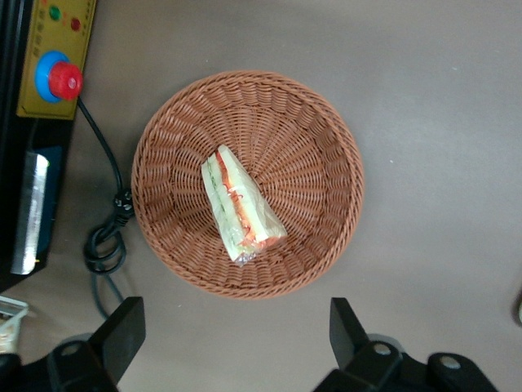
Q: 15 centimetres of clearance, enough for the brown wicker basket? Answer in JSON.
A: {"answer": false}
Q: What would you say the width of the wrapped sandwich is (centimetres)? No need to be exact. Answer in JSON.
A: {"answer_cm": 6}
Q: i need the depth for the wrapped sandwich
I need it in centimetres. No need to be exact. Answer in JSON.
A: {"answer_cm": 34}
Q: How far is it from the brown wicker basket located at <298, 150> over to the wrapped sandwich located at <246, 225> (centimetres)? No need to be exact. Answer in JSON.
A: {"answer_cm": 14}
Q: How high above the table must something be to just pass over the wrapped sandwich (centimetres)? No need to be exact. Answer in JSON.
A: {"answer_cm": 13}
